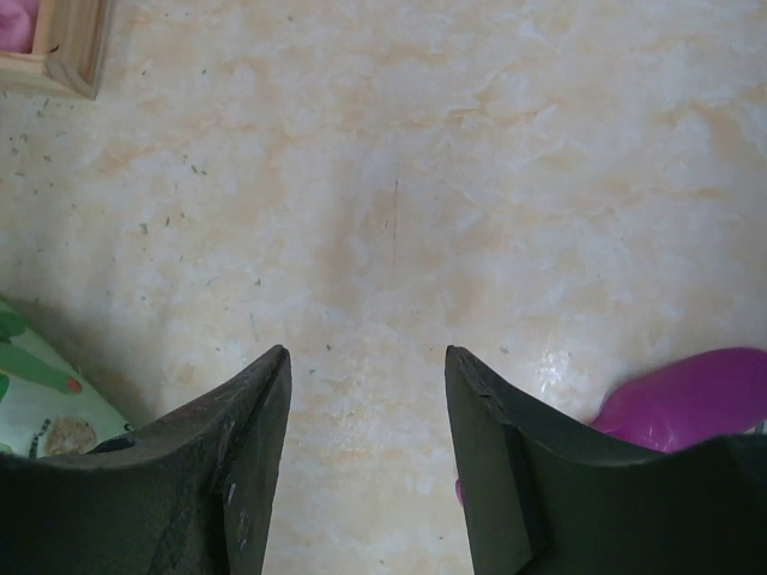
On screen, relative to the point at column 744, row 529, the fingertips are higher.
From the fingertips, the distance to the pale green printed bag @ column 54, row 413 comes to 306 millimetres.
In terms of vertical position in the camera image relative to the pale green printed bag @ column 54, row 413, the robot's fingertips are further up.
